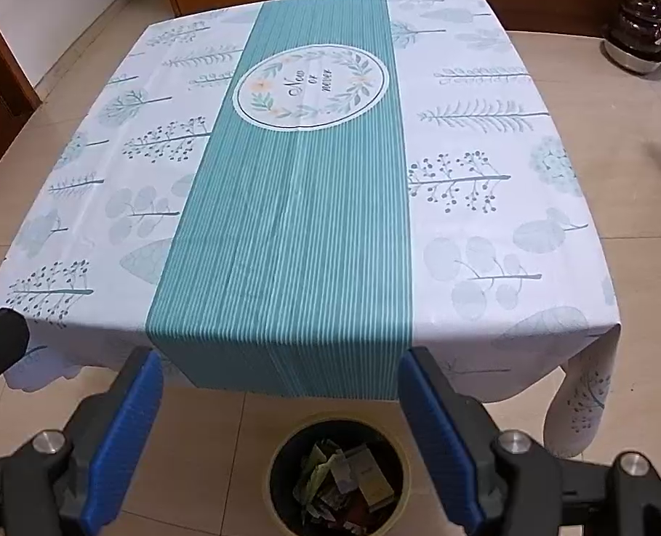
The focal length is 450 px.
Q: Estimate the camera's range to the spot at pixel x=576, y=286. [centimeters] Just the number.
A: 33.8
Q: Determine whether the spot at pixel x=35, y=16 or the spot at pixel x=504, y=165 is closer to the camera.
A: spot at pixel x=504, y=165
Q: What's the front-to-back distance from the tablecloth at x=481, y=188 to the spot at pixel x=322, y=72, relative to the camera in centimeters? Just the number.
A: 14.1
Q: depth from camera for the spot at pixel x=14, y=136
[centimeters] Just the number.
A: 182.8
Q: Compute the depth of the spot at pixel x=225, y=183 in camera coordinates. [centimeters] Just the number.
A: 45.3
